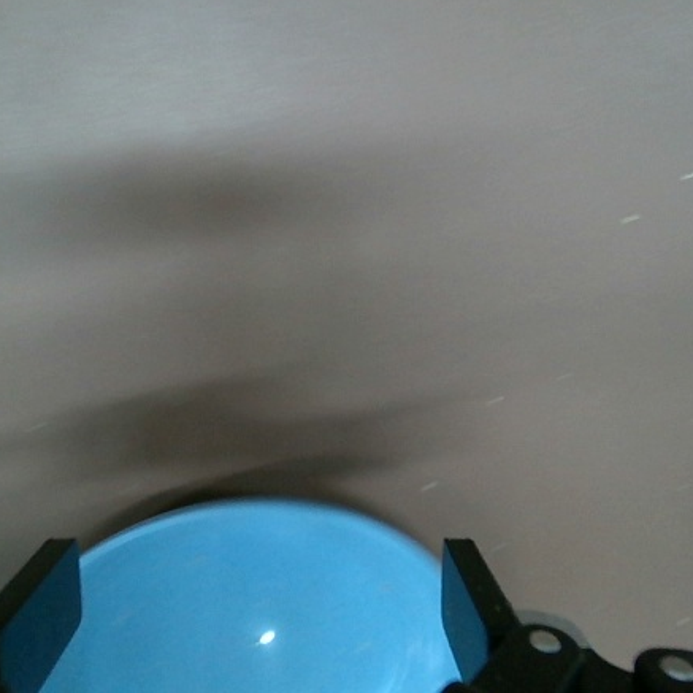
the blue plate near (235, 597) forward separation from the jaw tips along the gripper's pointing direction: 8.6 centimeters
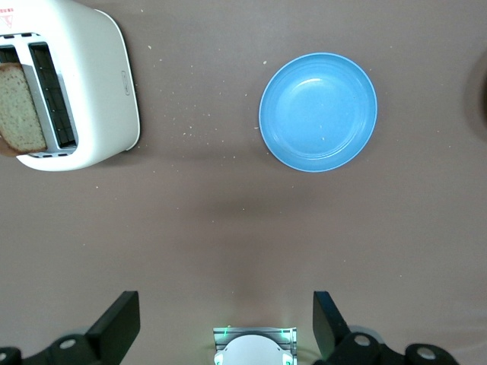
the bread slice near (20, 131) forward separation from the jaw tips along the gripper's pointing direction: 20.1 centimeters
